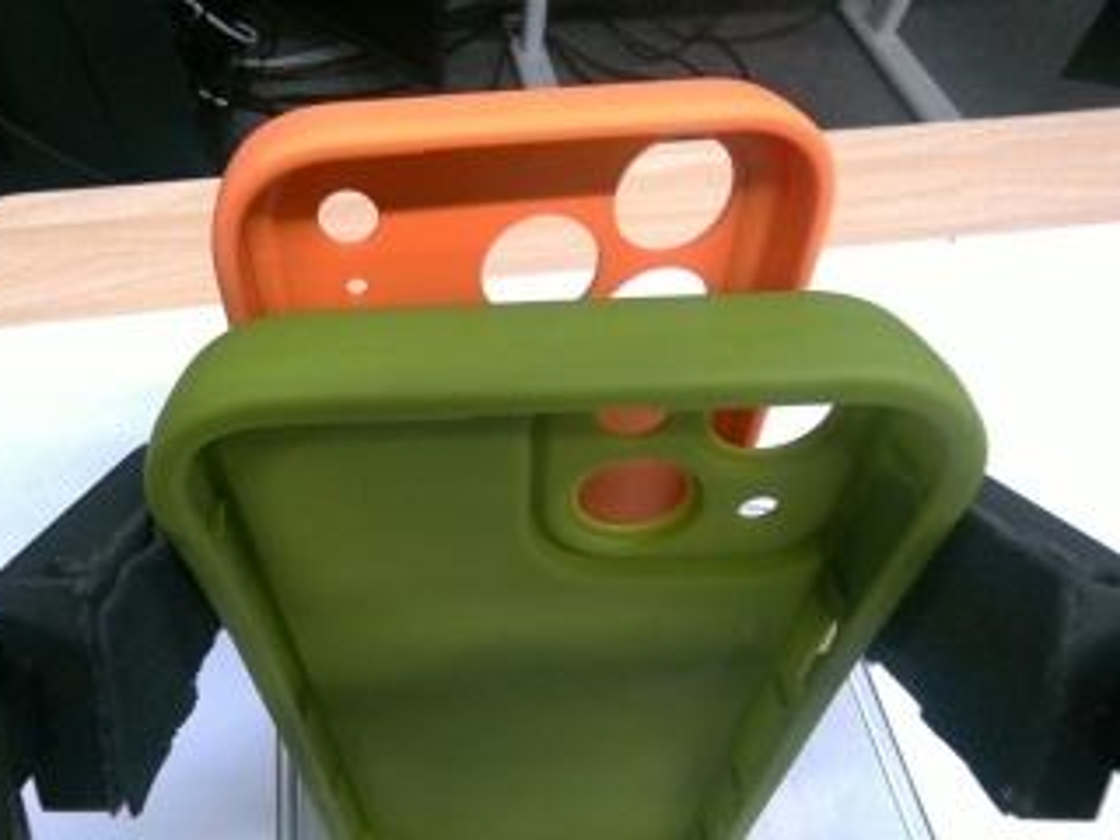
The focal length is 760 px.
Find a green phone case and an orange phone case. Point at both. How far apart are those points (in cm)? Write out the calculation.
Green phone case: pixel (495, 614), depth ≈ 8.8 cm
Orange phone case: pixel (495, 211), depth ≈ 9.9 cm
Offset in the image plane ≈ 5.0 cm
Depth offset = 9.9 - 8.8 = 1.1 cm
Distance = √(offset in the image plane² + depth offset²) = √(5.0² + 1.1²) = 5.1 cm
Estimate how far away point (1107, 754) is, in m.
0.07
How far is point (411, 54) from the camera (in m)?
1.31
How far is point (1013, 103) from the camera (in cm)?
151.1
